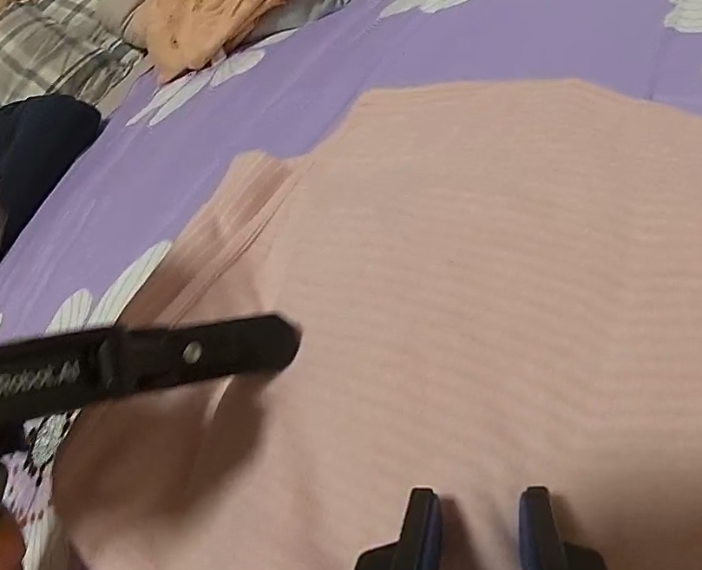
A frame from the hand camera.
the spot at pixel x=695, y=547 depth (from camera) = 0.085 m
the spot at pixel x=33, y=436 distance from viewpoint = 0.267 m
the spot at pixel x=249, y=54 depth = 0.512 m
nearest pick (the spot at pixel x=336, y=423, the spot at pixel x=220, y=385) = the spot at pixel x=336, y=423
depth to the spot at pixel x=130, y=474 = 0.173 m
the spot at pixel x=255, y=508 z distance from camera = 0.150 m
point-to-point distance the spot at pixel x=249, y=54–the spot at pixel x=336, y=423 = 0.466 m
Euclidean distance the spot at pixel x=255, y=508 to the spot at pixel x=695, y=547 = 0.122 m
